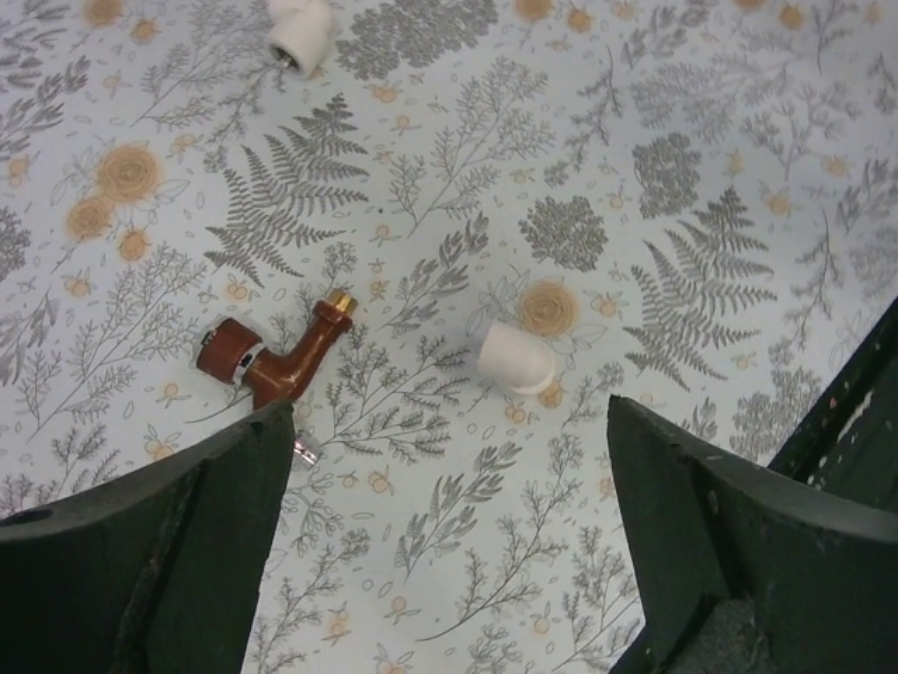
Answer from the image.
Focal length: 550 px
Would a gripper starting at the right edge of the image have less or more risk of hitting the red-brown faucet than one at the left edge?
Less
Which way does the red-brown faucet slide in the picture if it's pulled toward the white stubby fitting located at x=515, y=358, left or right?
Right
